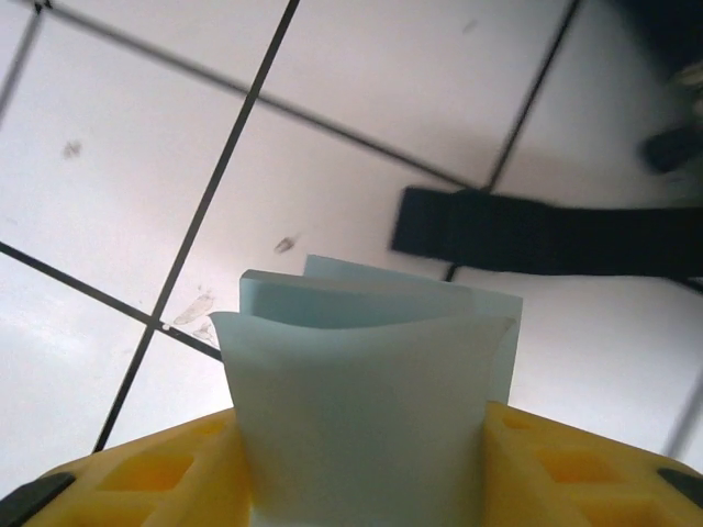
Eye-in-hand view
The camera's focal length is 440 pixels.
Q1. I'm trying to figure out how much farther back pixel (559, 220) is than pixel (342, 478). Any idea? In inches, please. Roughly is fine. Answer in a sentence.
A1. It's 3 in deeper.

Q2. Compute the depth of pixel (288, 30) in camera coordinates. In inches, please. Roughly is fine. Answer in a sentence.
A2. It's roughly 7 in from the lens.

Q3. What is the distance between the camera and pixel (58, 258)? In inches, please. Roughly is fine. Answer in a sentence.
A3. Pixel (58, 258) sits about 7 in away.

Q4. does pixel (512, 306) exceed 20 in in distance from the camera
Answer yes or no.
A4. No

Q5. For this image, determine the depth of pixel (528, 145). In inches, please. Roughly is fine. Answer in a sentence.
A5. I'd estimate 6 in.

